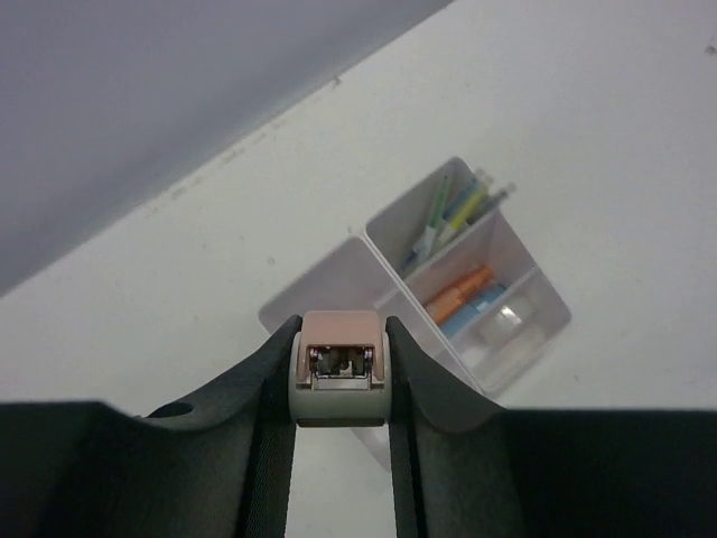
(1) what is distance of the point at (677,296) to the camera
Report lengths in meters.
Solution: About 0.397 m.
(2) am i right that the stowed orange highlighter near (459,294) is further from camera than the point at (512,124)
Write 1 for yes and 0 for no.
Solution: 0
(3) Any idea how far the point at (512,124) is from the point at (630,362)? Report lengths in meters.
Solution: The distance is about 0.270 m.
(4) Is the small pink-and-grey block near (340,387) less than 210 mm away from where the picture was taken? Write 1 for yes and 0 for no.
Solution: 1
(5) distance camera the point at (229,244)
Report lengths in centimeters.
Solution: 48.2 cm, roughly.
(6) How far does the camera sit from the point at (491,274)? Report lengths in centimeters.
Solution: Estimated at 41.3 cm.
